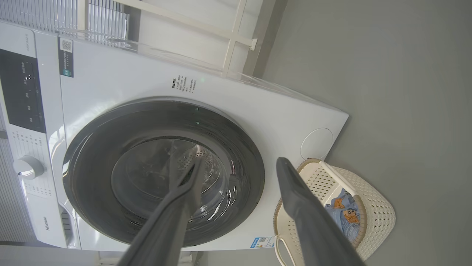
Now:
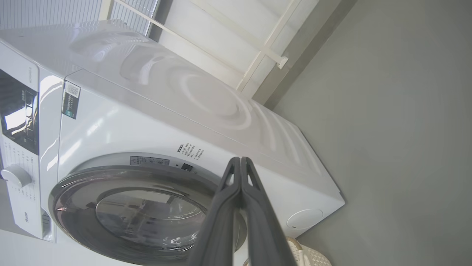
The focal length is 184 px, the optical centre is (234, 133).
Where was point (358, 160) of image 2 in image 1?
[344, 81]
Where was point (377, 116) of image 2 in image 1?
[346, 39]
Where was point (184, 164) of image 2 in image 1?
[183, 103]
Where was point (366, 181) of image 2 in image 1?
[358, 92]
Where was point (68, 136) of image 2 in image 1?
[70, 100]
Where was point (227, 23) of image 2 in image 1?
[193, 24]
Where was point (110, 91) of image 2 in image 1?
[100, 43]
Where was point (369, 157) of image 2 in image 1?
[352, 73]
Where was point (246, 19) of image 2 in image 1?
[208, 16]
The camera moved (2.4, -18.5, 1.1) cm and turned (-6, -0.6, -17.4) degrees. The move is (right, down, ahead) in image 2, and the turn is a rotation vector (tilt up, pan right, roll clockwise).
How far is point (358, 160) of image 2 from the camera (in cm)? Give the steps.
In image 1: (344, 81)
Lens distortion: small
With the camera's turn undone = (344, 81) rotated by (6, 0.6, 17.4) degrees = (363, 97)
Shift in y = 97 - 160 = -63 px
Pixels from centre = 97 - 133 = -36 px
Depth = (focal length · move down - pixels from centre · move ahead) / shift = (184 · (-18.5) - (-36) · 1.1) / (-63) = (-3404 - (-39.6)) / (-63) = -3364.4 / (-63) = 53.4 cm
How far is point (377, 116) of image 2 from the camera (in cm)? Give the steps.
In image 1: (346, 39)
Lens distortion: small
With the camera's turn undone = (346, 39) rotated by (6, 0.6, 17.4) degrees = (382, 54)
Shift in y = 54 - 116 = -62 px
Pixels from centre = 54 - 133 = -79 px
Depth = (focal length · move down - pixels from centre · move ahead) / shift = (184 · (-18.5) - (-79) · 1.1) / (-62) = (-3404 - (-86.9)) / (-62) = -3317.1 / (-62) = 53.5 cm
